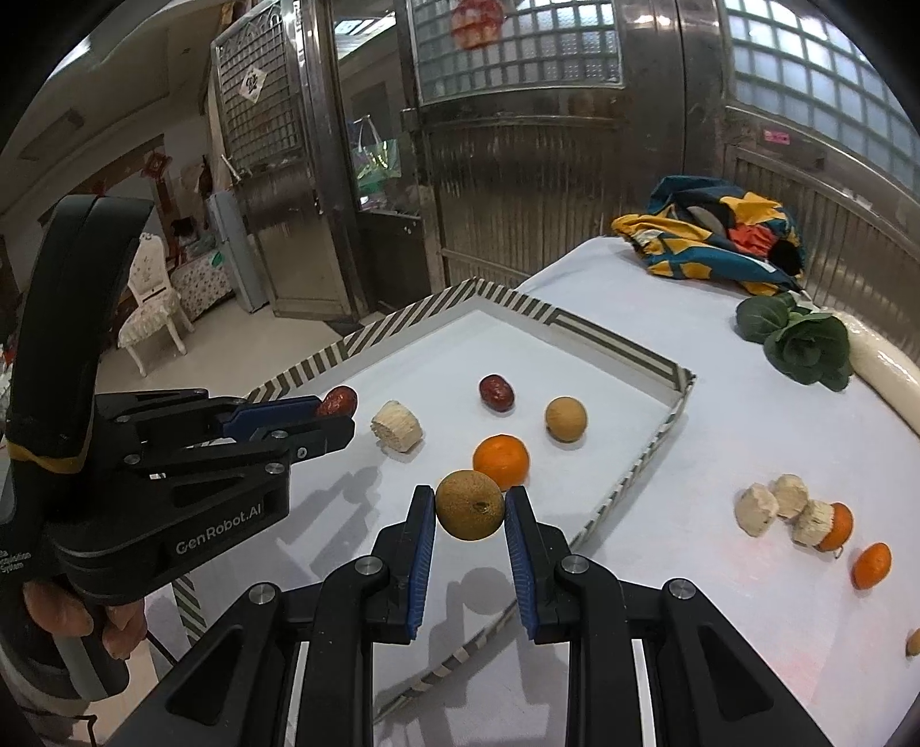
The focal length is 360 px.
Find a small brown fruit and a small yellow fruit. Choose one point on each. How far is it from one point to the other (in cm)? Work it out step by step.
Small brown fruit: pixel (496, 392), depth ≈ 23.6 cm
Small yellow fruit: pixel (467, 499), depth ≈ 11.4 cm
Offset across the image ≈ 4.5 cm
Depth offset = 23.6 - 11.4 = 12.2 cm
Total distance = √(offset across the image² + depth offset²) = √(4.5² + 12.2²) = 13.0 cm
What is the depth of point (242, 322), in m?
2.211
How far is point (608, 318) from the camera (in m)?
0.327
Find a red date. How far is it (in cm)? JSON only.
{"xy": [340, 400], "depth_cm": 17.7}
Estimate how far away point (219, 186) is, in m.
2.684
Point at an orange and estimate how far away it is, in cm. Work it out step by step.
Position in the image: (499, 457)
Edge pixels: (480, 443), (525, 475)
Apparent size = √((525 - 480)² + (475 - 443)²) = 55 px
Real size ≈ 3.0 cm
Depth = focal length × real size / apparent size = 360 × 3.0 / 55 = 19.6 cm
